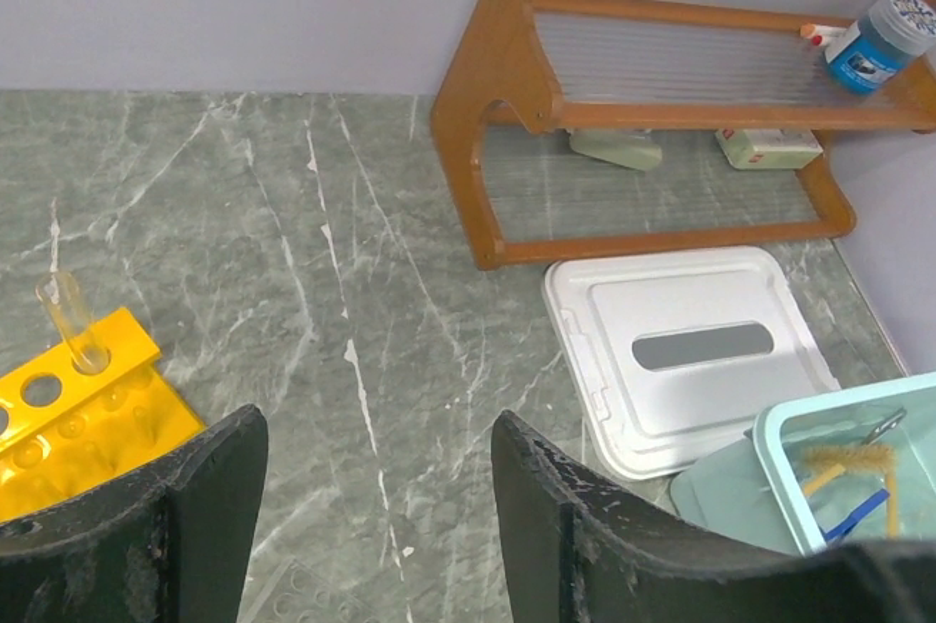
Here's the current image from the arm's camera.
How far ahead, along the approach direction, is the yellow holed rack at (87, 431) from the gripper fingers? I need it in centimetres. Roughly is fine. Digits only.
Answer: 14
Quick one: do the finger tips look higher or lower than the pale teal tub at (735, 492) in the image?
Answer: higher
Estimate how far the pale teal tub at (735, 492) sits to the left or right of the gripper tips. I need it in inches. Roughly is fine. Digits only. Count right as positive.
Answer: 10
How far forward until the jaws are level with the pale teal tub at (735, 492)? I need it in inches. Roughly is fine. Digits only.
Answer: 5
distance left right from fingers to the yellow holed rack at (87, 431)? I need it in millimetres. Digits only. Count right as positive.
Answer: -214
